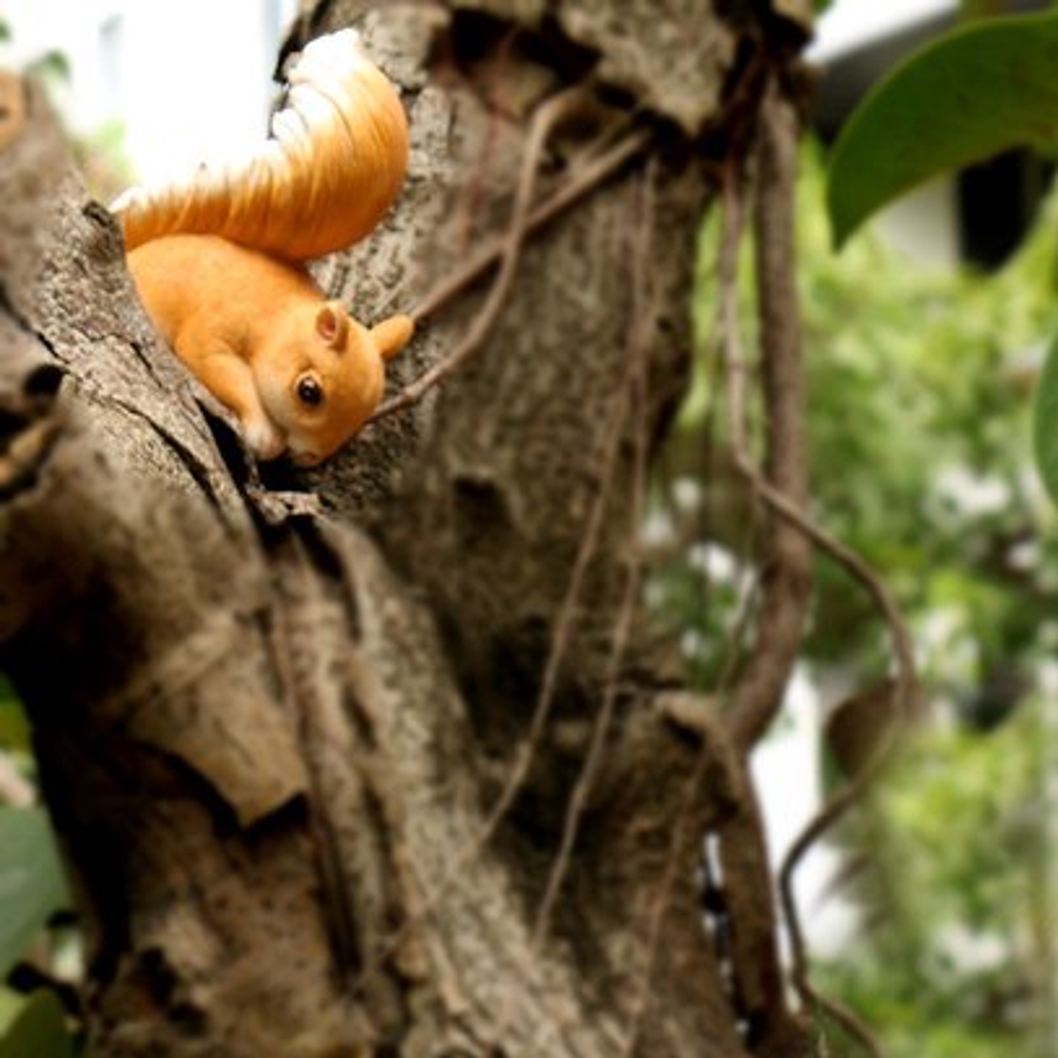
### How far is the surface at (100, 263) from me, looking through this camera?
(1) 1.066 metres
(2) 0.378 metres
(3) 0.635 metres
(1) 1.066 metres

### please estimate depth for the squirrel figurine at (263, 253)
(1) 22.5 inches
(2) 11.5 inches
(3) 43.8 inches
(3) 43.8 inches

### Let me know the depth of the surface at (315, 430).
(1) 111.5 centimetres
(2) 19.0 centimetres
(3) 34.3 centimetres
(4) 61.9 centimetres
(1) 111.5 centimetres

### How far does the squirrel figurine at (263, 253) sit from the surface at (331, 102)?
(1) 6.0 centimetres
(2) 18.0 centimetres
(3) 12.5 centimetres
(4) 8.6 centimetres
(1) 6.0 centimetres

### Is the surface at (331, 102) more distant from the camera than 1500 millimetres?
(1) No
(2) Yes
(1) No

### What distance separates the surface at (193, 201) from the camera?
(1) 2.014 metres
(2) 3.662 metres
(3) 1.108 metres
(3) 1.108 metres

